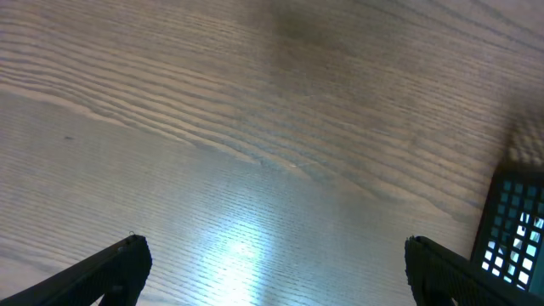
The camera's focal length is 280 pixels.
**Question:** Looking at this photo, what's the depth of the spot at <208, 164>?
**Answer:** 0.311 m.

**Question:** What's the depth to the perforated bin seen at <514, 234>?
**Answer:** 0.270 m.

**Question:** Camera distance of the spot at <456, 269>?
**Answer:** 0.068 m.

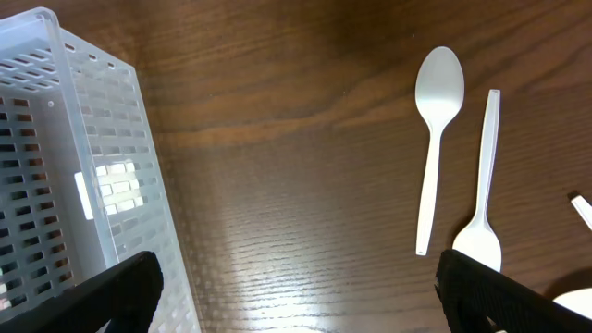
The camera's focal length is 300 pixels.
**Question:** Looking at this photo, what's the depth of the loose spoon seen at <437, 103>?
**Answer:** 0.236 m.

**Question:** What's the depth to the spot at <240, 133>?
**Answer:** 0.260 m.

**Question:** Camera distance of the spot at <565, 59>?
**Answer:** 0.226 m.

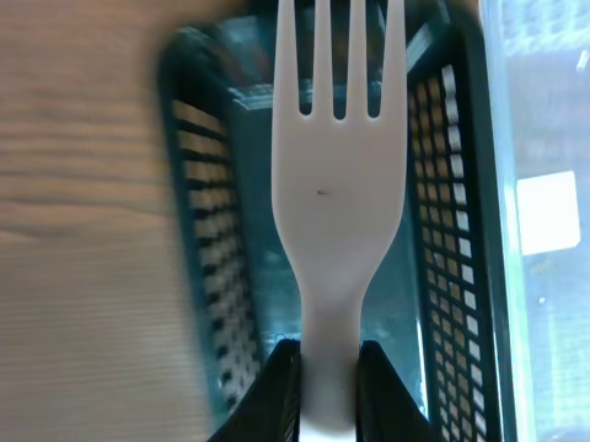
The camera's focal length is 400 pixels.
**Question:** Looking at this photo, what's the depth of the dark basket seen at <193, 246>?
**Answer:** 0.164 m.

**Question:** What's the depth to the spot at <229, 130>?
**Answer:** 0.227 m.

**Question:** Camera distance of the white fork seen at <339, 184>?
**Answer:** 0.075 m.

